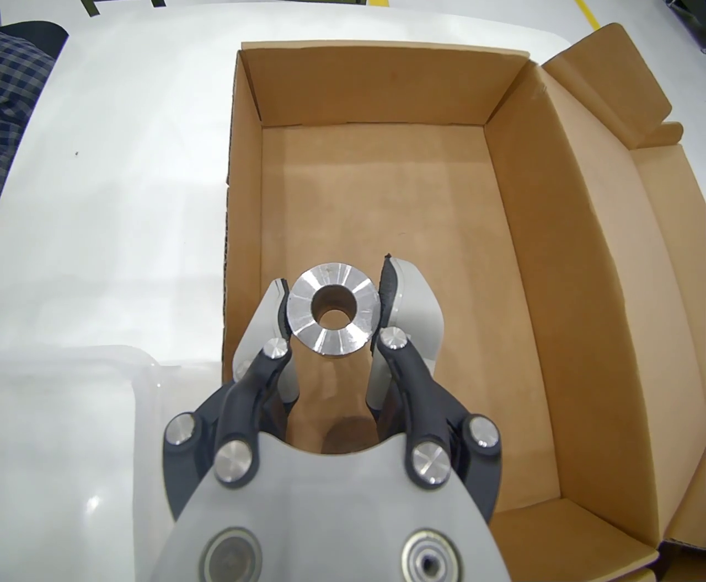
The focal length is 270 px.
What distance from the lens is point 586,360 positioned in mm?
149

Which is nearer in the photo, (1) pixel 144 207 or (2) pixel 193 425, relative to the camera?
(2) pixel 193 425

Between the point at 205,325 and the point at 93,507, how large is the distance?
137 mm

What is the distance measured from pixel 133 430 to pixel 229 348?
0.373ft

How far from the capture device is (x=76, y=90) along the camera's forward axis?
0.228 metres

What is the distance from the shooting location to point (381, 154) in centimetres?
21.7

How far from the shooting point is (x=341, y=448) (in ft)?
0.541

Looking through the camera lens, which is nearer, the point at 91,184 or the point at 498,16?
the point at 91,184

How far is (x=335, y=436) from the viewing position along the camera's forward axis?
16.7 cm

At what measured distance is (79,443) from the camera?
0.160 meters

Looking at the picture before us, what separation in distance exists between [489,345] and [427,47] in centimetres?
20.9

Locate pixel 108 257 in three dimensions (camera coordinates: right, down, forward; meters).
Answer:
(-0.178, -0.019, 0.192)

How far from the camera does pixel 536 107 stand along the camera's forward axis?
0.173m

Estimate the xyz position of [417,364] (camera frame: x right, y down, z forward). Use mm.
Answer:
(23, 25, 80)

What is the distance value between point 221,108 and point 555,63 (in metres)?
0.269

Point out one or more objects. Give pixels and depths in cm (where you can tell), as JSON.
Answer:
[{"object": "shiny metal ring", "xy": [358, 327]}, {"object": "box floor", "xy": [385, 181], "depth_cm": 21.2}]

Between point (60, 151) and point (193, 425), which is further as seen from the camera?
point (60, 151)

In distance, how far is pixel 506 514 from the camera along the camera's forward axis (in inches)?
6.16
